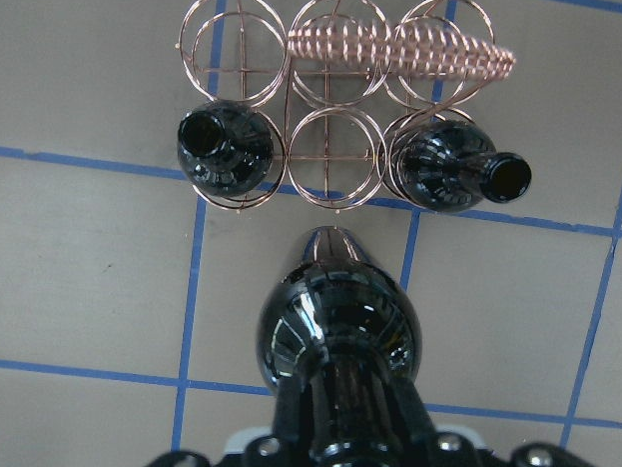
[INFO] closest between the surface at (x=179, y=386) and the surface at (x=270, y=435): The surface at (x=270, y=435).
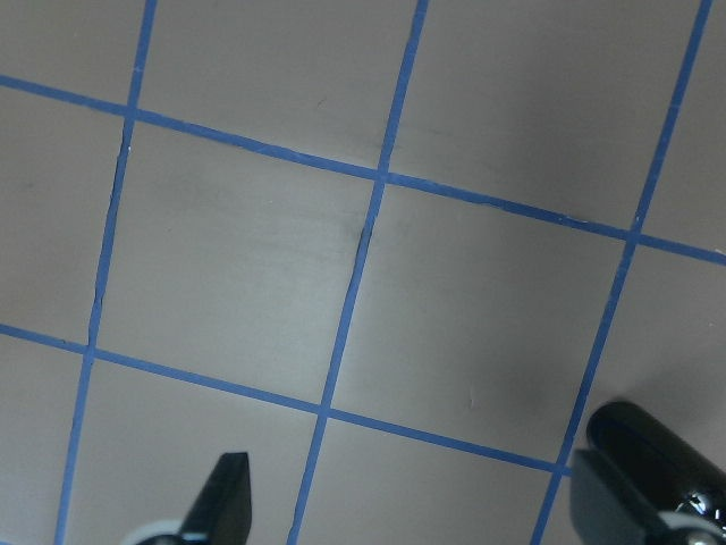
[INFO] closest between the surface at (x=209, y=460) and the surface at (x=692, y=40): The surface at (x=692, y=40).
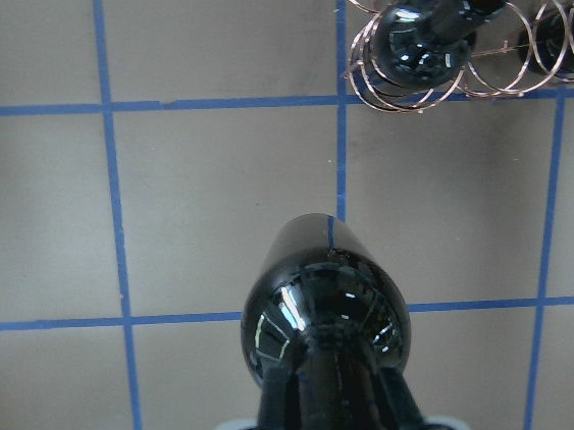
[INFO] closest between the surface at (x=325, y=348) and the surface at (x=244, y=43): The surface at (x=325, y=348).
